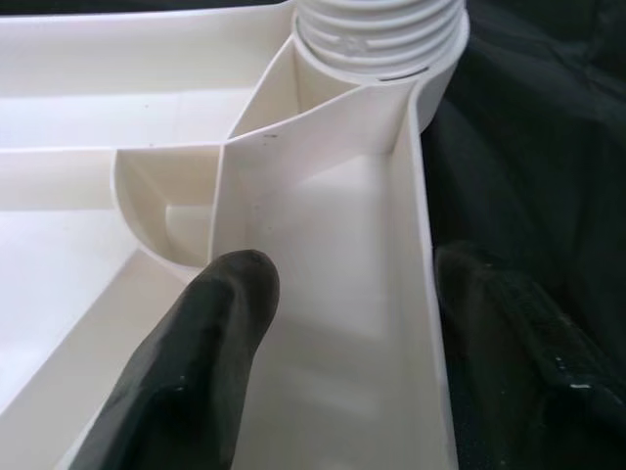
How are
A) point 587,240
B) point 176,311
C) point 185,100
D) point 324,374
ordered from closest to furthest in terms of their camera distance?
point 176,311 → point 324,374 → point 587,240 → point 185,100

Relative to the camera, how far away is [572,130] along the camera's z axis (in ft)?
0.592

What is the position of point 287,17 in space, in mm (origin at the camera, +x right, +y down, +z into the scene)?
(-11, -86, 152)

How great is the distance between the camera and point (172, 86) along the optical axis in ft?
0.658

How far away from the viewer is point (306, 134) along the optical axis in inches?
6.24

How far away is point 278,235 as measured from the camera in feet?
0.532

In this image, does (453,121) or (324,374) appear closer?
(324,374)

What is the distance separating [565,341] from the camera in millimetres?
60

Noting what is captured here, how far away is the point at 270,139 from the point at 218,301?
0.100 metres

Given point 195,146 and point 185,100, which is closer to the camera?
point 195,146

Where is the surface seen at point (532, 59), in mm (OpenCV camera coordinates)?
(112, -91, 200)

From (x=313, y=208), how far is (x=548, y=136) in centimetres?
11.5

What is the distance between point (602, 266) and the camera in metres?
0.158

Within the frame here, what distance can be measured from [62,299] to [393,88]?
0.148 meters

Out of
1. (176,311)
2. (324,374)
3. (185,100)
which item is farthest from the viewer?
(185,100)

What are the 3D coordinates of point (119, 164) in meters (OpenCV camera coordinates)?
(-0.075, -0.027, 0.149)

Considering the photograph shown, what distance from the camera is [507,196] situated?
6.77 inches

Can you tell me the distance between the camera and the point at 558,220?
0.167 metres

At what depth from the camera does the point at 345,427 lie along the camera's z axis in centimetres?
12.4

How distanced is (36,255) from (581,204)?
235mm

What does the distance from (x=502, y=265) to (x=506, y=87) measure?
14.1cm

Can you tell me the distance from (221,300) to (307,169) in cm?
11.3

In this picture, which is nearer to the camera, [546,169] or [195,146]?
[195,146]
